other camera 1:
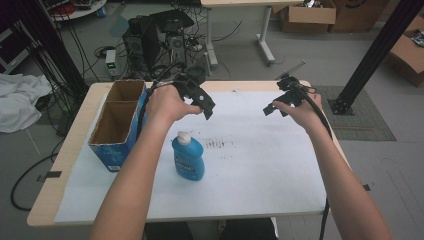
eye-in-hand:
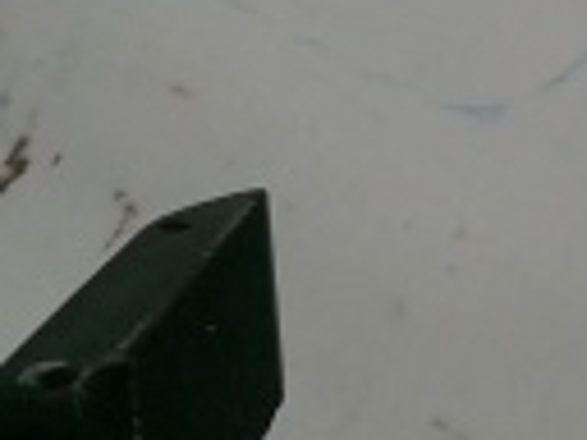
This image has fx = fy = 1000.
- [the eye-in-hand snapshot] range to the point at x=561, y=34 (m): 0.222
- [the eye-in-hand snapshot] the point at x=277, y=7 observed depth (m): 0.249
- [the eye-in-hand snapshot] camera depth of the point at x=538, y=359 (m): 0.215
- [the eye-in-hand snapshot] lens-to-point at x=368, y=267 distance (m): 0.233
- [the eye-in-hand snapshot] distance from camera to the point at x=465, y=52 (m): 0.230
